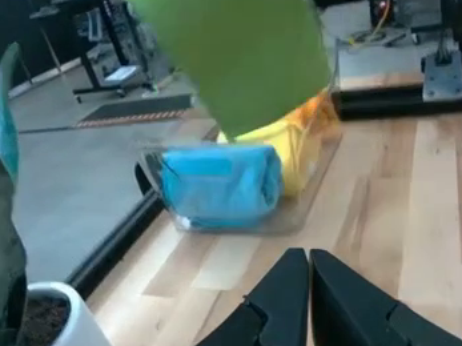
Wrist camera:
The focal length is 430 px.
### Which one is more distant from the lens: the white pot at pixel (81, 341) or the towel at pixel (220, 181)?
The towel

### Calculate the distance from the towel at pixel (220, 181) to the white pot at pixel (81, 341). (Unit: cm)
18.5 cm

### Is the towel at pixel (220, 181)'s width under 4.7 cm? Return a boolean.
False

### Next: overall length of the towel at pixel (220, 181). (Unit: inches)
4.6 in

